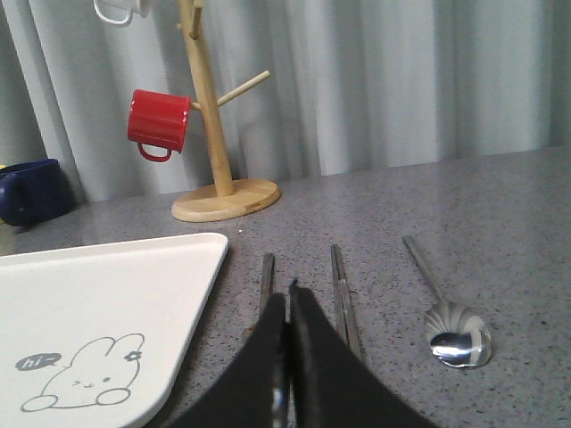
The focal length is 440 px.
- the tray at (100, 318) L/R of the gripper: Left.
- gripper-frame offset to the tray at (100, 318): Left: 15.1 cm, down: 14.1 cm, forward: 20.2 cm.
